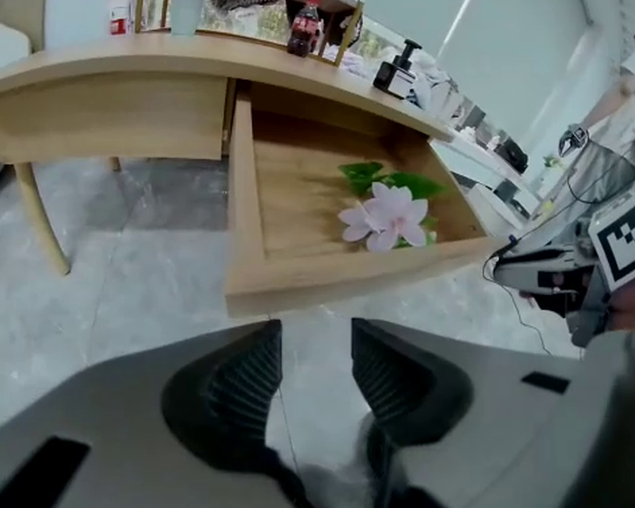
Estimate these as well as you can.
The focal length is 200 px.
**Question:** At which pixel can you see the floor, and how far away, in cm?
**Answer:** (x=144, y=258), 42 cm

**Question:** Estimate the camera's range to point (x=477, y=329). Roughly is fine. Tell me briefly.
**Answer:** That's 67 cm.

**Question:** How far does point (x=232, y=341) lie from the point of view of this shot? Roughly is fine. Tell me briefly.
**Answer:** Estimated at 7 cm.

